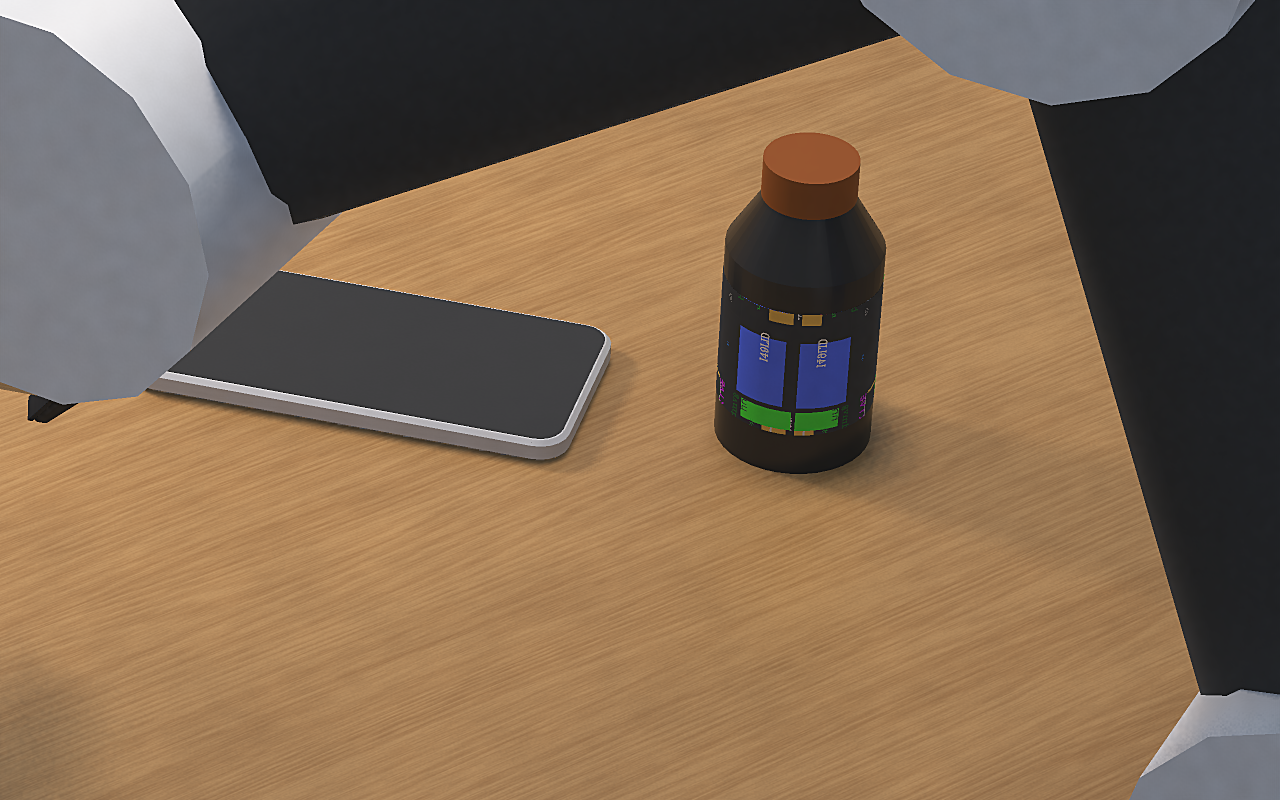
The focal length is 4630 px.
Q1. Camera distance of the spot at [446, 765]? No need to be exact. Use a full sentence.
A1. Seen from the camera, the spot at [446, 765] lies at a depth of 1.3 meters.

Q2. How far off is the bottle at [800, 312] from whoever took this picture? No need to be exact. Use a full sentence.
A2. The bottle at [800, 312] lies at roughly 1.4 meters from the camera.

Q3. So how far away from us is the phone at [400, 365] in this picture? No need to be exact. Use a full sentence.
A3. The z-distance from the camera to the phone at [400, 365] is 1.5 meters.

